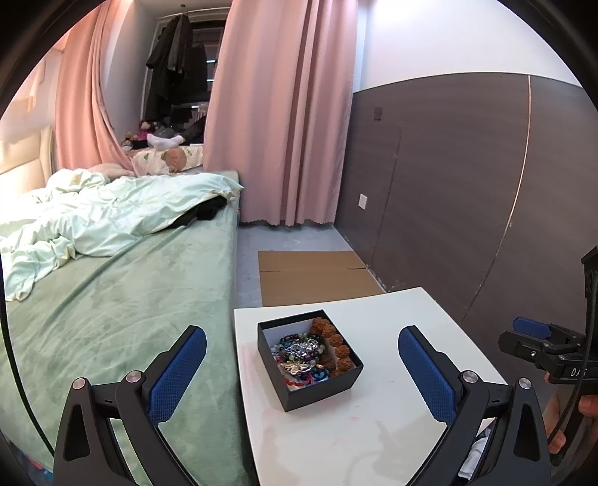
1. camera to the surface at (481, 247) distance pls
0.629 m
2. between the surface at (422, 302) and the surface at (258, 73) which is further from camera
the surface at (258, 73)
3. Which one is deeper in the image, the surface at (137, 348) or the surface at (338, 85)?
the surface at (338, 85)
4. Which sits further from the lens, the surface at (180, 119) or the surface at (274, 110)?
the surface at (180, 119)
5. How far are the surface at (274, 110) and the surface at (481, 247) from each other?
1.474 m
